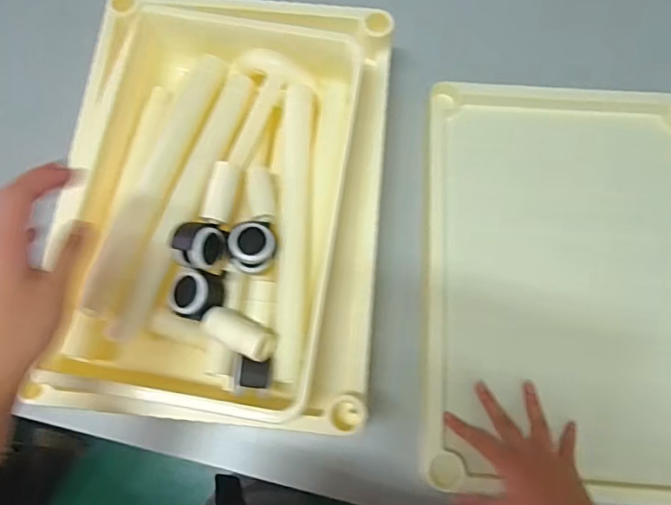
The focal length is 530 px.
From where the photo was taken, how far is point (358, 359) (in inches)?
21.55

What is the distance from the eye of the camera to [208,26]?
0.606 metres

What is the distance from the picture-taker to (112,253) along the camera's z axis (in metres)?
0.473

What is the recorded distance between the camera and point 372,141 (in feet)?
1.963

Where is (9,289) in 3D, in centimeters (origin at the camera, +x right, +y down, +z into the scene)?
(-20.8, 2.4, 32.9)

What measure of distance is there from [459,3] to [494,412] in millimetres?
1225

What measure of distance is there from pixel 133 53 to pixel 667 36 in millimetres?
1189

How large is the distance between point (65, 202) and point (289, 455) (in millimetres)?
386

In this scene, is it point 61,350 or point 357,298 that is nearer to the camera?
point 61,350

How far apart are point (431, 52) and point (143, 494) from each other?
1354mm

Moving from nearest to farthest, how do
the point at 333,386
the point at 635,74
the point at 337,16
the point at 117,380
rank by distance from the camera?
the point at 117,380 < the point at 333,386 < the point at 337,16 < the point at 635,74

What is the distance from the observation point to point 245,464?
617 millimetres

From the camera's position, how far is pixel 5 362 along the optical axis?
324mm

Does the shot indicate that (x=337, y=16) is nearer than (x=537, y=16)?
Yes

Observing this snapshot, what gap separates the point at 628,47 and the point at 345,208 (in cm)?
107.9

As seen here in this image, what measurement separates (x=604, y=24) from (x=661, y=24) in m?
0.130

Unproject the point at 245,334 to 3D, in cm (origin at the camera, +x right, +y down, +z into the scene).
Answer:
(-7.8, 7.1, 45.2)

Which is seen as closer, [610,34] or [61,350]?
[61,350]

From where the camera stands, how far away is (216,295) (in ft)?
1.625

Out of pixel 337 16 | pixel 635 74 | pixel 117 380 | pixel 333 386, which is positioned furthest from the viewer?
pixel 635 74

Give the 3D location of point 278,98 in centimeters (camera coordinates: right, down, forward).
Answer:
(-6.2, -16.6, 57.1)

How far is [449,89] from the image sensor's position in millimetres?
672

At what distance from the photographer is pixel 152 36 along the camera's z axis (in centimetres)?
57.3
